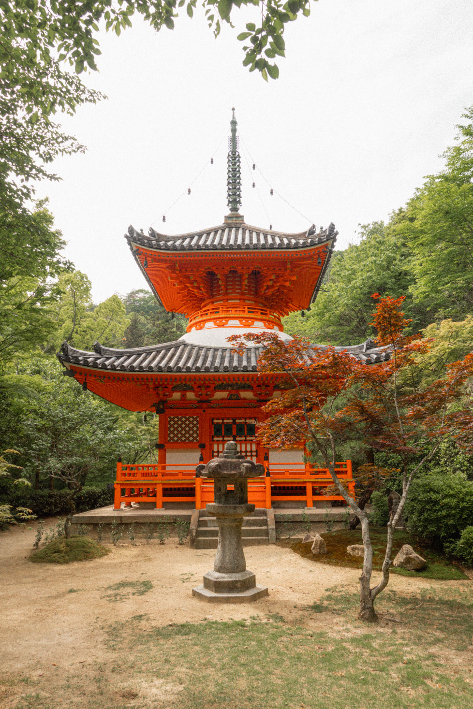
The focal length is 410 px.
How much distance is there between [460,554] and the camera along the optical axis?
713 centimetres

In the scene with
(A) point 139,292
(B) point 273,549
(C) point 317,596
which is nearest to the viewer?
(C) point 317,596

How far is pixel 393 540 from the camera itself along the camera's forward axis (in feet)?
28.8

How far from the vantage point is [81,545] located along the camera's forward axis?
907cm

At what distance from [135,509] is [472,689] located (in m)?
9.51

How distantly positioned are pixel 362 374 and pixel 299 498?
20.8ft

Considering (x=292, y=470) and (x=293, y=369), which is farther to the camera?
(x=292, y=470)

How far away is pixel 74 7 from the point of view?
4215 mm

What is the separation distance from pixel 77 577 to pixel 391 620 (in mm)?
5474

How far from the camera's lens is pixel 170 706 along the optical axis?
132 inches

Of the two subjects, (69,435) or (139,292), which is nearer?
(69,435)

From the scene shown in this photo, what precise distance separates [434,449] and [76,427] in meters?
11.3

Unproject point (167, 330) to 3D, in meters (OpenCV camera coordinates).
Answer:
(-6.38, -2.18, 37.84)

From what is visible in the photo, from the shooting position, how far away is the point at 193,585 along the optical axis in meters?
6.80

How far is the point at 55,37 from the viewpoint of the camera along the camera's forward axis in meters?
4.77

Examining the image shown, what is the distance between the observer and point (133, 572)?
25.2 feet

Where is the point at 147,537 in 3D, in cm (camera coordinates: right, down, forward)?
(-221, 454, 1023)

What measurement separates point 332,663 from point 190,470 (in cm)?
787

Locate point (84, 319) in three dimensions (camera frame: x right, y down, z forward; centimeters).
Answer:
(-895, -208, 2431)

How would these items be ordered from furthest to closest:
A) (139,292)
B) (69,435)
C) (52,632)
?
(139,292)
(69,435)
(52,632)

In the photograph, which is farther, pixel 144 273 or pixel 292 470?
pixel 144 273

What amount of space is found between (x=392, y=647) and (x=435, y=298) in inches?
710

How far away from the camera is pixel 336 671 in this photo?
3.92 m
